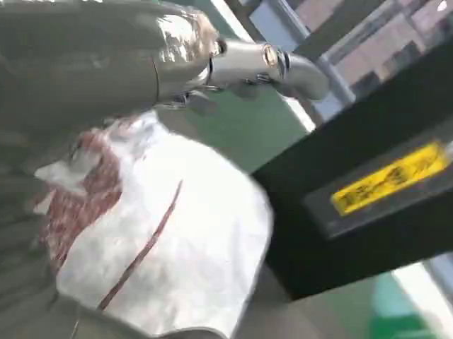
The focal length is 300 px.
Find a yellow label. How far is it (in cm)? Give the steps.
Pixel: (424, 162)
Edges: (335, 207), (443, 153)
Span in pixels = √((443 - 335)² + (207 - 153)²) = 121 px
True span ≈ 9.0 cm
Depth = focal length · true span / span in pixels = 300 · 9.0 / 121 = 22.3 cm
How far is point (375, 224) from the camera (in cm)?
24.9
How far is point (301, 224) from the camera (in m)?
0.282
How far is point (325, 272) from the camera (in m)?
0.289
